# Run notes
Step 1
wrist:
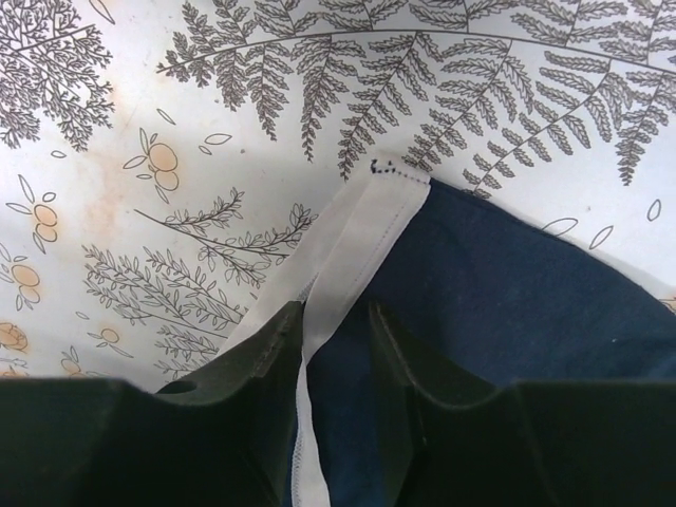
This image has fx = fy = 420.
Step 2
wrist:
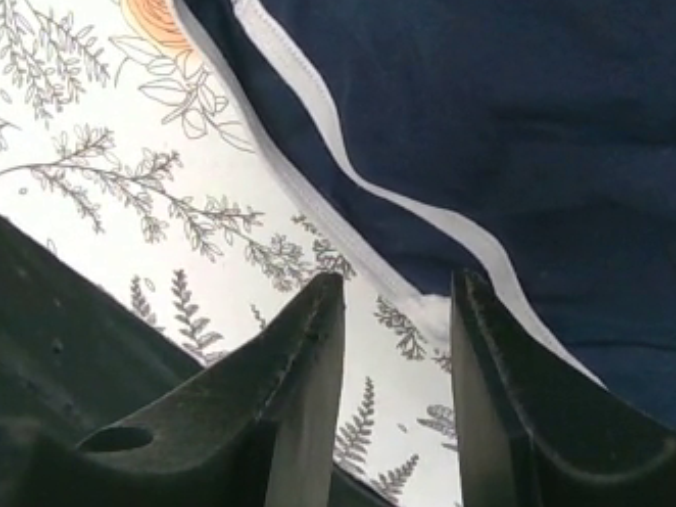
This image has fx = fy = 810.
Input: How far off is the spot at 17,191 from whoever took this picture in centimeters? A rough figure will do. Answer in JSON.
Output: {"answer_cm": 29}
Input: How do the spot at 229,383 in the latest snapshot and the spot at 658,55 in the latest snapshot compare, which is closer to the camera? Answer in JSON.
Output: {"answer": "spot at 229,383 in the latest snapshot"}
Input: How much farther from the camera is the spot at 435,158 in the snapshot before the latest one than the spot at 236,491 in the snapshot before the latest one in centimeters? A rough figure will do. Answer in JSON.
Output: {"answer_cm": 6}
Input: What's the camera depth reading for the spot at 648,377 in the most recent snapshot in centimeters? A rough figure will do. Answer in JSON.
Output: {"answer_cm": 19}
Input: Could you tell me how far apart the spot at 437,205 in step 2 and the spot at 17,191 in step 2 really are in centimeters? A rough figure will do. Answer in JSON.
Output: {"answer_cm": 17}
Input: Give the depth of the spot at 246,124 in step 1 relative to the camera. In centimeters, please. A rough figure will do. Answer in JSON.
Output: {"answer_cm": 13}
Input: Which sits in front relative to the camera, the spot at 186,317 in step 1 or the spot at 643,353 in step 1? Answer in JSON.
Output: {"answer": "spot at 643,353 in step 1"}
